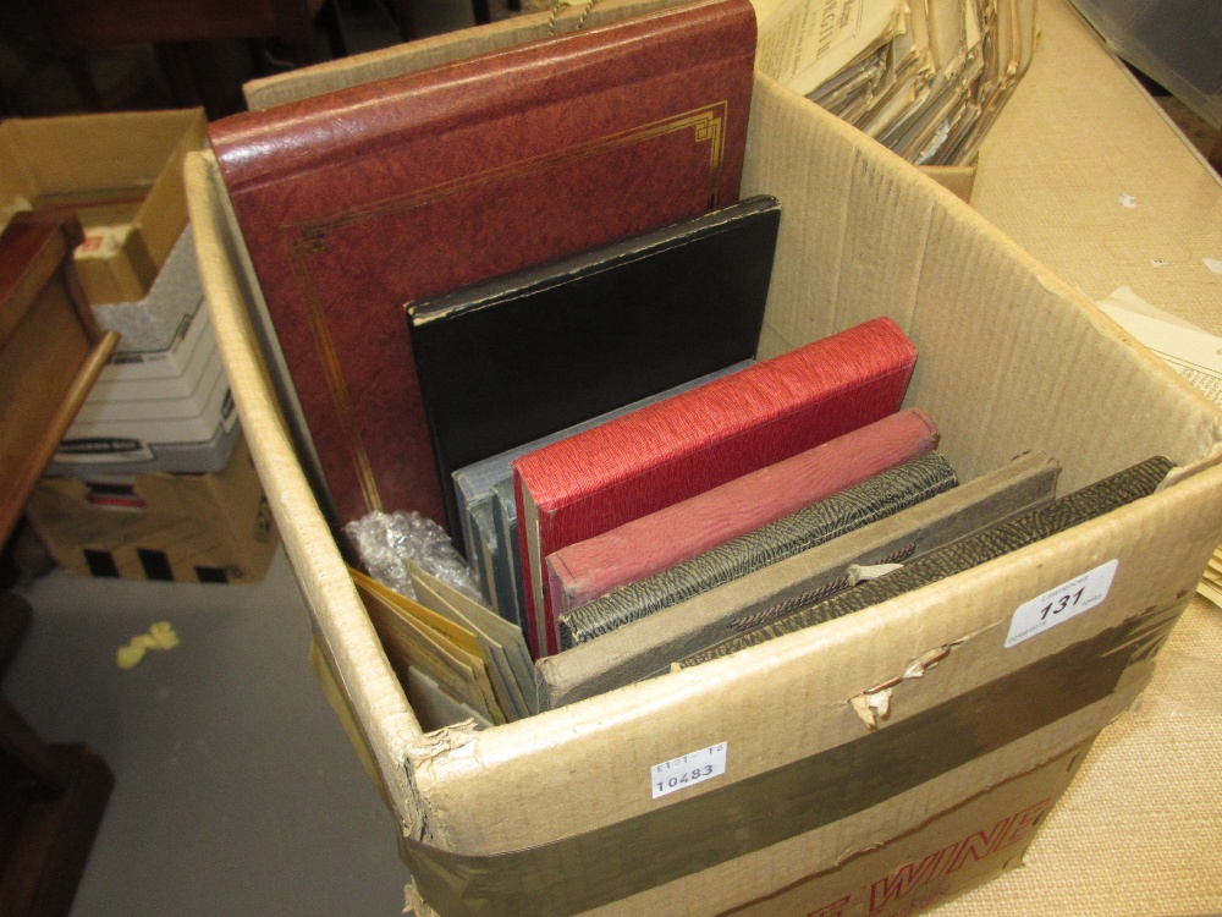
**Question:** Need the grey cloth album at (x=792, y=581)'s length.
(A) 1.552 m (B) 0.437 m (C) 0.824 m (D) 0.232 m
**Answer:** (D)

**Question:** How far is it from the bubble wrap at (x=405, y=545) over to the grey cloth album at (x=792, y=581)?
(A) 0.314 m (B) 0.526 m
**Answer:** (A)

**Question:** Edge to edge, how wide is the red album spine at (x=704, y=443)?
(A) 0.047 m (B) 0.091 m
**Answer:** (A)

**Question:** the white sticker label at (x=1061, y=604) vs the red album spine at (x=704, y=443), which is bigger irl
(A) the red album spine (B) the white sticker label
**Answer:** (A)

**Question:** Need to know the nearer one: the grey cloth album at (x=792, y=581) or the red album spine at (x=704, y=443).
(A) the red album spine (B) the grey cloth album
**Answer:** (B)

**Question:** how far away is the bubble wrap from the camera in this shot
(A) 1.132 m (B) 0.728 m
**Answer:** (B)

